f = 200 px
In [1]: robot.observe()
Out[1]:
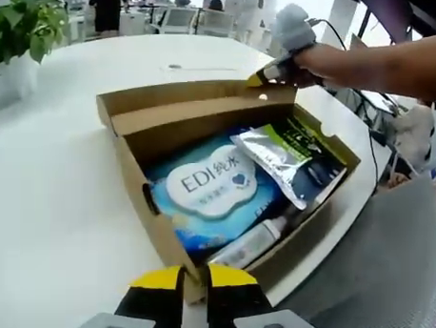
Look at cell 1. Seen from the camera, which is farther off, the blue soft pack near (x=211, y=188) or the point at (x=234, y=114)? point at (x=234, y=114)
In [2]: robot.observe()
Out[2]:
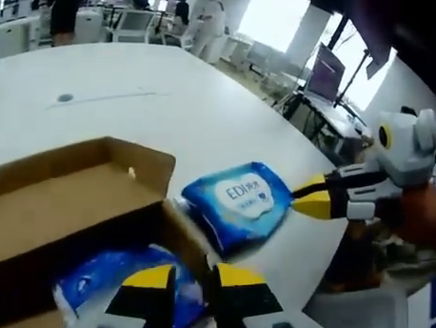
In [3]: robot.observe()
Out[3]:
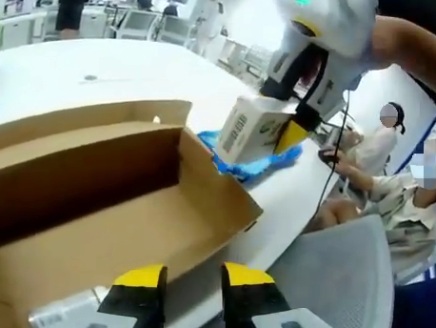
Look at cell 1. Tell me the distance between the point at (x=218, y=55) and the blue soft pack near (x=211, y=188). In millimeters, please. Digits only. 722
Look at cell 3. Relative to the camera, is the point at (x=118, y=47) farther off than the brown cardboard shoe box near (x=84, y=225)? yes
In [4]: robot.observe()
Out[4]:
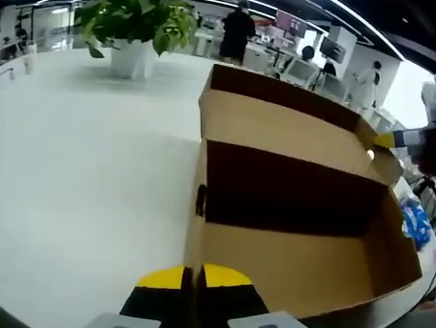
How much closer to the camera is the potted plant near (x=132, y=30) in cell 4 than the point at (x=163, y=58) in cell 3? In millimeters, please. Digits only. 386
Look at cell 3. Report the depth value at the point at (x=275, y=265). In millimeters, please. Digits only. 288
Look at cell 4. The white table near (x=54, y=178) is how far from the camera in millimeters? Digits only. 205
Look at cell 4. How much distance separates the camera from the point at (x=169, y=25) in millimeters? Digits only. 474
